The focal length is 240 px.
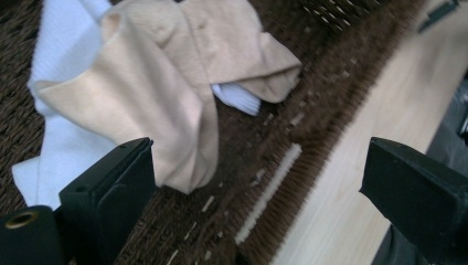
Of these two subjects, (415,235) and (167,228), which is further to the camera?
(167,228)

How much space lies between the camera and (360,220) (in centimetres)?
25.7

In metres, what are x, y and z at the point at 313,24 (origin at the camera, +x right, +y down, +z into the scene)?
(0.087, -0.118, 0.260)

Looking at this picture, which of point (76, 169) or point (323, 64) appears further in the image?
point (323, 64)

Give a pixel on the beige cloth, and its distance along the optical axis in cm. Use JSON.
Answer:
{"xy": [167, 83], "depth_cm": 17.1}

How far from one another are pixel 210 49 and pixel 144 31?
55mm

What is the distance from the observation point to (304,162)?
0.135 metres

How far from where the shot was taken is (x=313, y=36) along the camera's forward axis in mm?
258

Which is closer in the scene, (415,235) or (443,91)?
(415,235)

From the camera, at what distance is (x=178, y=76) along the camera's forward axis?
7.05 inches

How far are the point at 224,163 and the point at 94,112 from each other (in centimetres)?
11.4

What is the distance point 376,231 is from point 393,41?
0.209m

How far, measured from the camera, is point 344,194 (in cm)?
25.6

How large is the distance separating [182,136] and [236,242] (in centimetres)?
7.8

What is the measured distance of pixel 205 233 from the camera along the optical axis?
0.170 m

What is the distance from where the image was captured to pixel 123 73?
0.478 ft

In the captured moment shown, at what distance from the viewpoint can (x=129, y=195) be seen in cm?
7.5

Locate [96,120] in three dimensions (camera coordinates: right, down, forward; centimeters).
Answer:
(-8.5, -0.8, 14.8)
